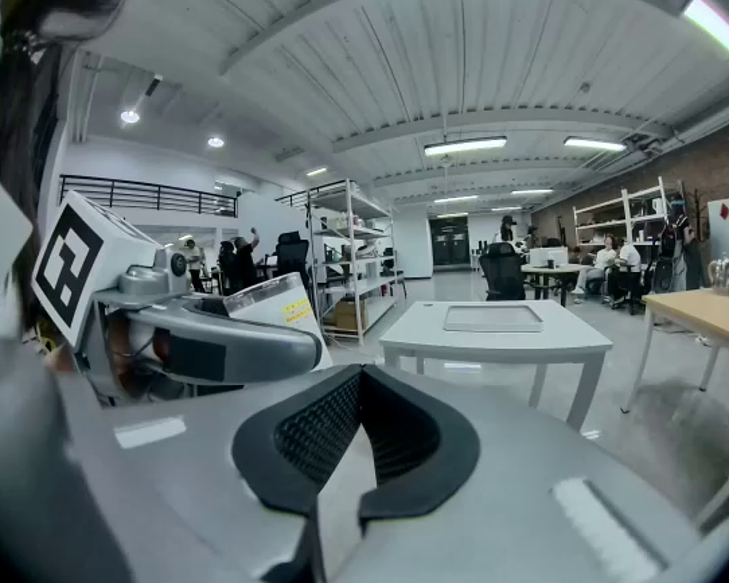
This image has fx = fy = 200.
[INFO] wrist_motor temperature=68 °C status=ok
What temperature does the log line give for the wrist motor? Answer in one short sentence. The wrist motor temperature is 68 °C.
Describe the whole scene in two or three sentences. Dark gripper fingers on a grey body fill the bottom of the view, with another grey piece of robotic equipment on the left. Beyond them is a white table with a shallow tray-like item on top, and part of a wooden-topped table is on the right. Further back are metal shelves, office chairs, and people standing and sitting under ceiling lights.
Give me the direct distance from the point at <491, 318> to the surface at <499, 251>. 5.3 feet.
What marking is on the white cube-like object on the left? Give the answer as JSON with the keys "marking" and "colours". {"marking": "square fiducial-style marker", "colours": ["black", "white"]}
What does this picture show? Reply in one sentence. It is a wide-angle view from a robot's gripper looking out over a bright workshop-like office with tables, shelves and several people in the background.
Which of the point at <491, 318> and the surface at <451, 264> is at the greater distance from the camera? The surface at <451, 264>.
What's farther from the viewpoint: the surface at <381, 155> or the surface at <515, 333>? The surface at <381, 155>.
